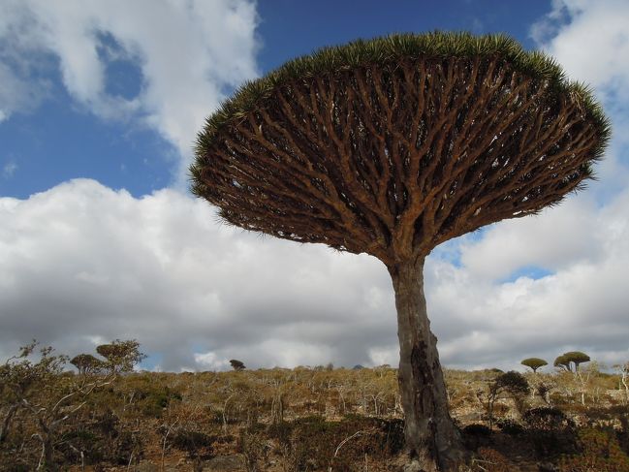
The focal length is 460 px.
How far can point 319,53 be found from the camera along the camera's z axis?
24.2ft

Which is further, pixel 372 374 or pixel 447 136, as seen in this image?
pixel 372 374

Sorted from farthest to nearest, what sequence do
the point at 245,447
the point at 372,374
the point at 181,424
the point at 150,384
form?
the point at 372,374 > the point at 150,384 > the point at 181,424 > the point at 245,447

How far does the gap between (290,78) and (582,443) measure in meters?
7.67

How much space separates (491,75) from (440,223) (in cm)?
274

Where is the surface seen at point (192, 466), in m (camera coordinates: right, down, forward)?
(-2.40, 4.52, 8.98)

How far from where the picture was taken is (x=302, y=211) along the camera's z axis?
9.00 meters

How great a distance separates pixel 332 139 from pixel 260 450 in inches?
209

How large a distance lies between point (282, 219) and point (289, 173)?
1.33 m

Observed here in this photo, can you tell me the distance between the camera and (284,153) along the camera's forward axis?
791 centimetres

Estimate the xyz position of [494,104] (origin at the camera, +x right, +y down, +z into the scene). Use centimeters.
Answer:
(303, -222, 770)

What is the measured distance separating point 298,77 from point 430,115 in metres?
2.24

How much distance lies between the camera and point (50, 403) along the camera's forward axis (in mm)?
8107

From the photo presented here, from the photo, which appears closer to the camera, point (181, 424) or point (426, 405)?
point (426, 405)

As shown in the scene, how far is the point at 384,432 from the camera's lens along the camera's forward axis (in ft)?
29.0

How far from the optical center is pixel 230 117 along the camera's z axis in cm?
806

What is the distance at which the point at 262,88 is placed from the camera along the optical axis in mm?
7594

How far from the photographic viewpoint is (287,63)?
7551 mm

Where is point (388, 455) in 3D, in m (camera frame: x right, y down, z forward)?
(1.29, 3.83, 8.01)

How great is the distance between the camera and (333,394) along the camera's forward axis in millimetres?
18563

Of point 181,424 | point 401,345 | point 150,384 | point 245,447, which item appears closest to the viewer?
point 245,447

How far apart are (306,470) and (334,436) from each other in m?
0.95

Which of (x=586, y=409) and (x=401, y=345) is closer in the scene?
(x=401, y=345)
